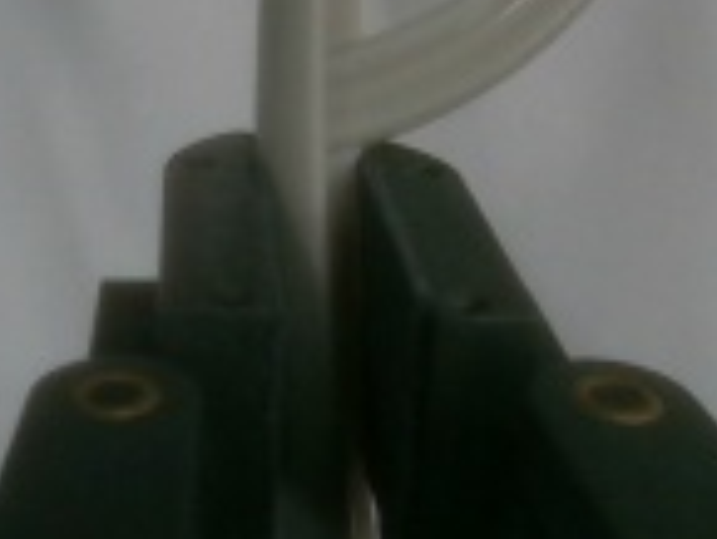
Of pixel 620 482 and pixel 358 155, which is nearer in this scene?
pixel 620 482

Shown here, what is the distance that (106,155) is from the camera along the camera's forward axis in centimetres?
16.9

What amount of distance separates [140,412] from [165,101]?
0.381ft

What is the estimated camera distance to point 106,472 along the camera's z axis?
0.059m

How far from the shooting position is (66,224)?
0.167 m

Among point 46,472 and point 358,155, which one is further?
point 358,155

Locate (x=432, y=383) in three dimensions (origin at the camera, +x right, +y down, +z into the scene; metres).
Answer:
(0.005, 0.007, 0.075)

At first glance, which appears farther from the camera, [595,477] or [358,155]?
[358,155]

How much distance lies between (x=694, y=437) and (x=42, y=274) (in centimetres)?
11.9

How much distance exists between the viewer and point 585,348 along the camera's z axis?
0.189 meters

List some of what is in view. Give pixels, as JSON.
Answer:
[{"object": "hanger", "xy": [304, 2]}]

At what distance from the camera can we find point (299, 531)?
0.086m

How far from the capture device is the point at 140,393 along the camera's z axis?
6.6 cm

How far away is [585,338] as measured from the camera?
0.189 m

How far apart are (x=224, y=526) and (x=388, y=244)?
23mm

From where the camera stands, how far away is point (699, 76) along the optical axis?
0.200 metres

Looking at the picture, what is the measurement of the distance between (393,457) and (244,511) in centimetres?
1.2

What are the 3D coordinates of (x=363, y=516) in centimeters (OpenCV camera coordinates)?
(0.0, 1.9, 8.8)
